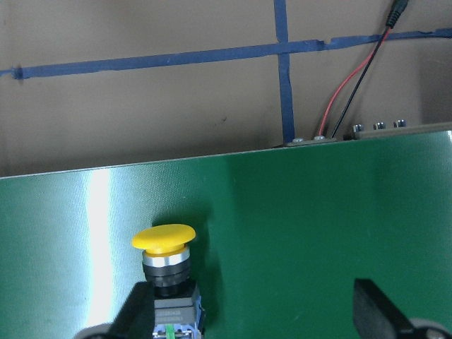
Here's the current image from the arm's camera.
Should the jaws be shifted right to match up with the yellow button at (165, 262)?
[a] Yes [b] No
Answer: b
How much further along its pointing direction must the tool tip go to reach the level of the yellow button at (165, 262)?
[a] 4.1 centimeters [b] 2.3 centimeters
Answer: a
